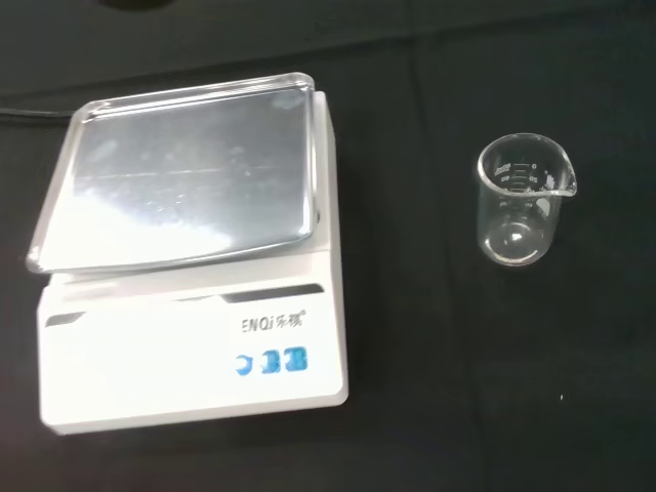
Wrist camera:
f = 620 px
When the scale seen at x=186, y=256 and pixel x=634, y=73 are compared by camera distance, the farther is pixel x=634, y=73.
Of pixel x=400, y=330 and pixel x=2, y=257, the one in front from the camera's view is pixel x=400, y=330.
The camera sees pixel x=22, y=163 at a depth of 55.9 cm.
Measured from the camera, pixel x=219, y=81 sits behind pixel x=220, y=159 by 16.3 cm.
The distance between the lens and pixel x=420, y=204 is 47.1 cm.
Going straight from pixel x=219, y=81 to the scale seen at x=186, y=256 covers 26.4 cm.
